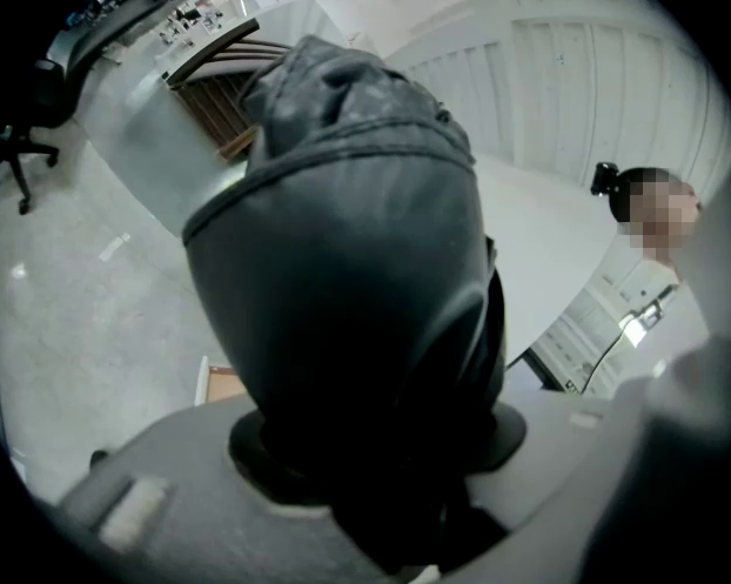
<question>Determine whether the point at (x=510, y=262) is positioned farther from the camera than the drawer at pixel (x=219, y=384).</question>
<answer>yes</answer>
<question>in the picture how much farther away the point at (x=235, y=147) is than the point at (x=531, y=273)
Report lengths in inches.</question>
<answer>38.2 inches</answer>
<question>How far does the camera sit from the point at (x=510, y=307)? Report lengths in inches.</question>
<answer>26.4 inches</answer>
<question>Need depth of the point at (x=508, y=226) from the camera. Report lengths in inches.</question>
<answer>34.1 inches</answer>
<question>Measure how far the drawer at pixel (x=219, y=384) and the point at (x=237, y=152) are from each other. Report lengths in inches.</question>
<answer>116.4 inches</answer>
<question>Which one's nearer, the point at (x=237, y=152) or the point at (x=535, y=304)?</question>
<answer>the point at (x=535, y=304)</answer>
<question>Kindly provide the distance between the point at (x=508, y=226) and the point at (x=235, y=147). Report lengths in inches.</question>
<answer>123.3 inches</answer>
